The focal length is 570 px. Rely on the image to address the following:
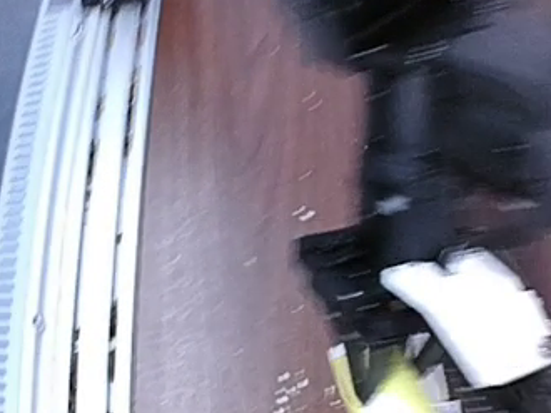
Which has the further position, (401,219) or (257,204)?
(257,204)

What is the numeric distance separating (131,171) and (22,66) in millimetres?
178

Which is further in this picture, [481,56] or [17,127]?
[17,127]

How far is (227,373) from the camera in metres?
0.37

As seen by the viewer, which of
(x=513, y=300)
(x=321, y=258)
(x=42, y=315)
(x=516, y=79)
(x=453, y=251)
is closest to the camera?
(x=516, y=79)

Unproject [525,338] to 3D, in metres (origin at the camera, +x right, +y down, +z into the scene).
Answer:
(0.111, 0.057, 0.230)

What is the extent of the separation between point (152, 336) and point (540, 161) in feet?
0.95

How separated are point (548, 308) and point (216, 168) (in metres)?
0.26

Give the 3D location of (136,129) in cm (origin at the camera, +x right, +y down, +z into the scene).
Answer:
(-11.3, -6.3, 45.1)

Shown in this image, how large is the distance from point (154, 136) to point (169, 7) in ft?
0.46

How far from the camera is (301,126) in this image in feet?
1.43

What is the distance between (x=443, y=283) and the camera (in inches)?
10.10

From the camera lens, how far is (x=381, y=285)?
26.9cm

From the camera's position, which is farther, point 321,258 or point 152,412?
point 152,412

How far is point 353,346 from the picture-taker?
1.039 feet

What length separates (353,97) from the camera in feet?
1.45

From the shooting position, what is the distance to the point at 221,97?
1.492 ft

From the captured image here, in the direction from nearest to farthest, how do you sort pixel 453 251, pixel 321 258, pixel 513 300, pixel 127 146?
pixel 513 300
pixel 453 251
pixel 321 258
pixel 127 146

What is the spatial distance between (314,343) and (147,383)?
4.62 inches

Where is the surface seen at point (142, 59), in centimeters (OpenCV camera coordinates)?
(-11.6, -13.1, 48.0)

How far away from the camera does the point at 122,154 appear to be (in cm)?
44.3

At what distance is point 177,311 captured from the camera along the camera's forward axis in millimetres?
387

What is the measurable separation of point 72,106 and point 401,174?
1.066 ft
